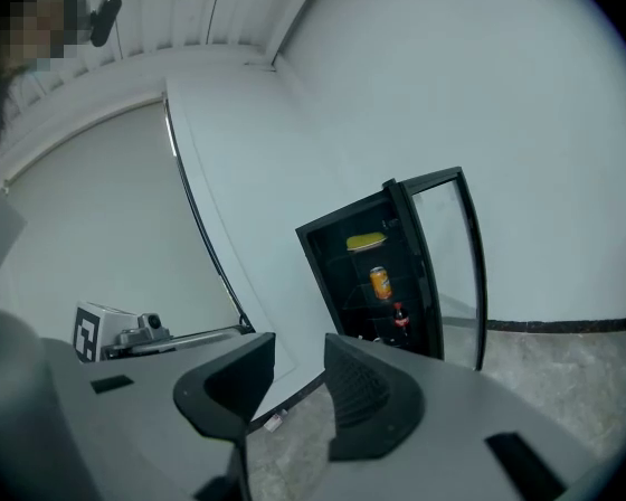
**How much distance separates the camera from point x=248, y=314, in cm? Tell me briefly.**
Point x=248, y=314 sits 87.7cm from the camera.

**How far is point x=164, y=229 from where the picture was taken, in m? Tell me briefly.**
The z-distance from the camera to point x=164, y=229 is 0.825m.

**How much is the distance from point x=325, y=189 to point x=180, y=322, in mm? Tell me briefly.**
Straight-line distance, point x=325, y=189 to point x=180, y=322: 1347mm.

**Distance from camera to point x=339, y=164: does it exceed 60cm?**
Yes.

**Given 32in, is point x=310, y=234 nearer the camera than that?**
Yes.

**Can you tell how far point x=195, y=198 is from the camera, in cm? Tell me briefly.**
Relative to the camera, point x=195, y=198 sits at a depth of 79.3cm.

